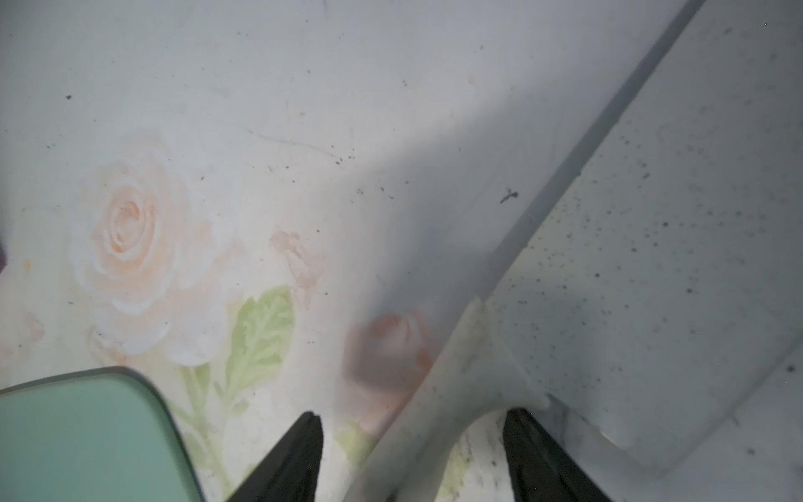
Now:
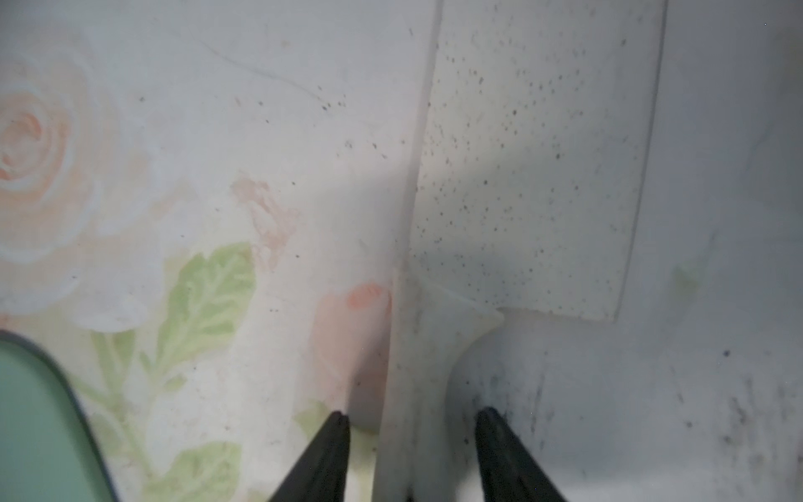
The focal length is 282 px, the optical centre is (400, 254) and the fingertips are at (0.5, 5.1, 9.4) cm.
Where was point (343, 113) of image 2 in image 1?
[353, 164]
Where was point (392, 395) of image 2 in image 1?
[417, 408]
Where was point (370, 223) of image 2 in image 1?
[385, 259]
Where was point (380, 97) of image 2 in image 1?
[384, 145]
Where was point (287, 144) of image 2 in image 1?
[310, 198]
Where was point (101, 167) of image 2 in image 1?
[178, 235]
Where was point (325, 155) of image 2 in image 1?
[341, 203]
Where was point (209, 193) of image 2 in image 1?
[254, 247]
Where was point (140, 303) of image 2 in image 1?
[212, 341]
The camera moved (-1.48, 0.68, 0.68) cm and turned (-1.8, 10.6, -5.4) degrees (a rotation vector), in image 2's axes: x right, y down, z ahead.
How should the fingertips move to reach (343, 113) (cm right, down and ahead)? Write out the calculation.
In image 1: (353, 164)
Lens distortion: small
Without the rotation = (353, 164) rotated by (1.8, -10.6, 5.4) degrees = (306, 143)
Parallax in x = 306 − 343 = -37 px
Pixels from centre = 306 − 400 = -94 px
Depth = (focal length × move right − pixels from centre × move ahead) ÷ parallax = (282 × (-1.48) − (-94) × 0.68) ÷ (-37) = (-417.36 − (-63.92)) ÷ (-37) = -353.44 ÷ (-37) = 9.6 cm
Right of the camera ≈ -2.0 cm
Down from the camera ≈ -4.5 cm
Offset = (right, down, depth) − fingertips = (-2.0, -4.5, 9.6) − (0.5, 5.1, 9.4) = (-2.5, -9.6, 0.2) cm
Between the fingers? no
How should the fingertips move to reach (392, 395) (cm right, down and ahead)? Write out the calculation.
In image 1: (417, 408)
Lens distortion: small
Without the rotation = (417, 408) rotated by (1.8, -10.6, 5.4) degrees = (351, 397)
Parallax in x = 351 − 392 = -41 px
Pixels from centre = 351 − 400 = -49 px
Depth = (focal length × move right − pixels from centre × move ahead) ÷ parallax = (282 × (-1.48) − (-49) × 0.68) ÷ (-41) = (-417.36 − (-33.32)) ÷ (-41) = -384.04 ÷ (-41) = 9.4 cm
Right of the camera ≈ -0.3 cm
Down from the camera ≈ 4.4 cm
Offset = (right, down, depth) − fingertips = (-0.3, 4.4, 9.4) − (0.5, 5.1, 9.4) = (-0.8, -0.7, 0.0) cm
Between the fingers? yes
